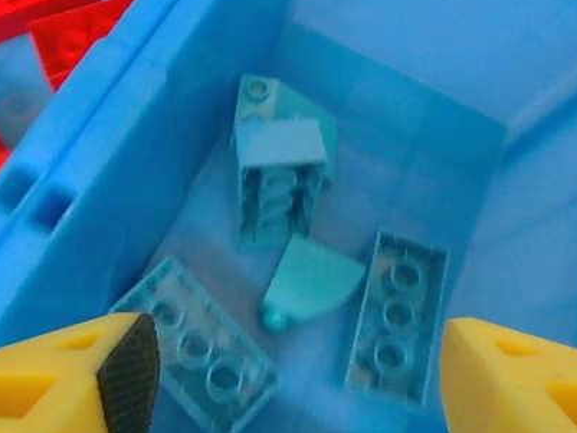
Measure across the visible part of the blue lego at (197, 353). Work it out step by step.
Actual size ≈ 6.4 cm
Opposite edges: (136, 287), (255, 414)
Size in pixels = √((255 - 136)² + (414 - 287)²) = 174 px
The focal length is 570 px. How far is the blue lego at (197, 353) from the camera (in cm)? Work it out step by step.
Distance = focal length · actual size / size in pixels = 570 · 6.4 / 174 = 21.0 cm
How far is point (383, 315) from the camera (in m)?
0.23
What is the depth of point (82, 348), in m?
0.08
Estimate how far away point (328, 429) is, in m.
0.23
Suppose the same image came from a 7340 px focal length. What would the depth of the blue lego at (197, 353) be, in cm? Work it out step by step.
Distance = focal length · actual size / size in pixels = 7340 · 6.4 / 174 = 270.0 cm
